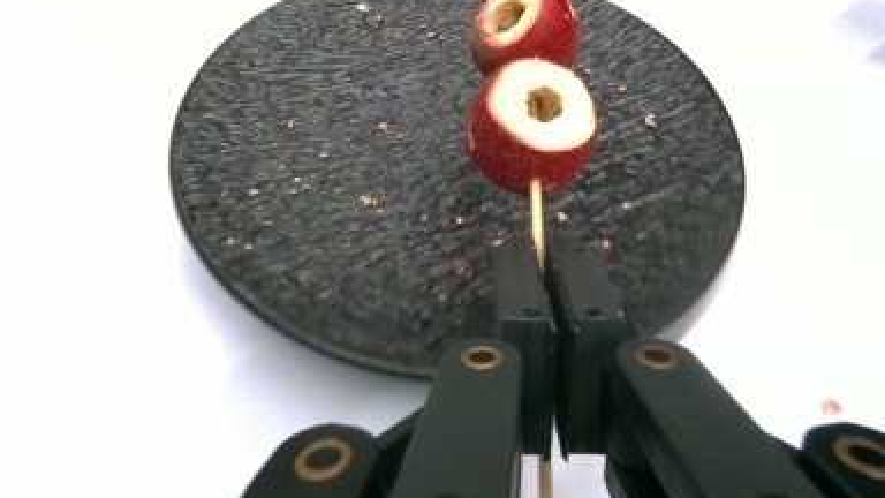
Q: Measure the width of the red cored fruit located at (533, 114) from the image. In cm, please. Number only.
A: 2.5
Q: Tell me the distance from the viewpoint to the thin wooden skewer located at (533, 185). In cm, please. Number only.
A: 9.9
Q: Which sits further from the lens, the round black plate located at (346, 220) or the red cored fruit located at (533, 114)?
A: round black plate
